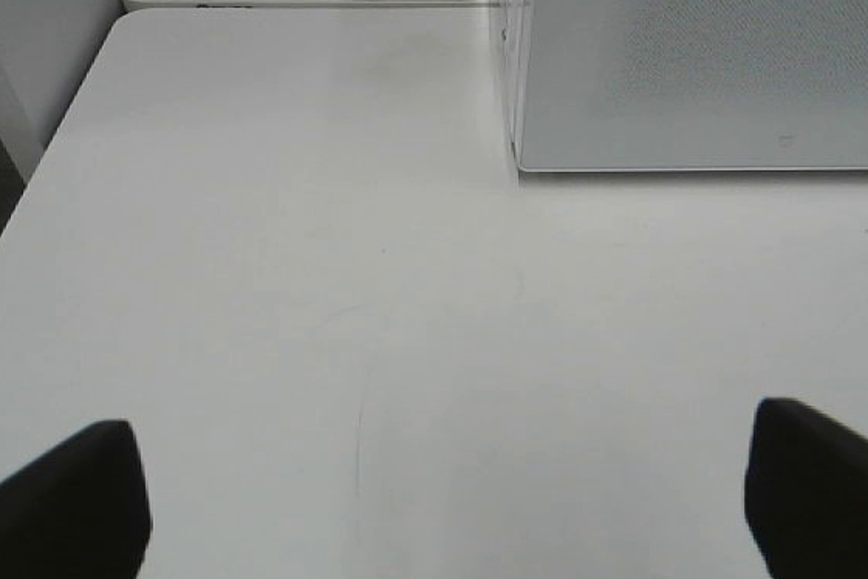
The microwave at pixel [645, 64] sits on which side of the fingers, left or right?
Right.
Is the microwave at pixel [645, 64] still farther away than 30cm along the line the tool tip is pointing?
Yes.
